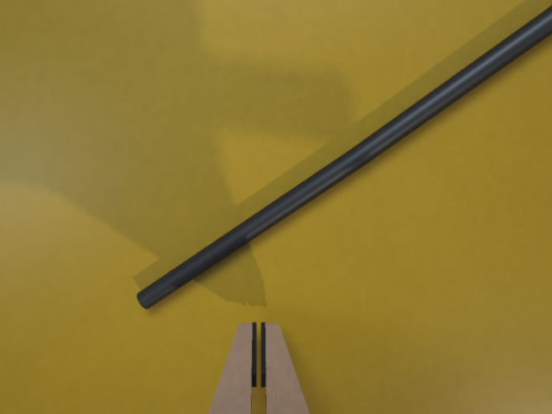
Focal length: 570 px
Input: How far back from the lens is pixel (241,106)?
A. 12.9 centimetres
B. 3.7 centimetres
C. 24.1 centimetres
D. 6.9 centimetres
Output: A
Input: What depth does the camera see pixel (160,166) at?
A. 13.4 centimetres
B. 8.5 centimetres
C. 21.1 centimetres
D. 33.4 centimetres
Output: A
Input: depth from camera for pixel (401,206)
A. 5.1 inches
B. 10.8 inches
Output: A
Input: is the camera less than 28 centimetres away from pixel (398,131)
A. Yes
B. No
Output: A
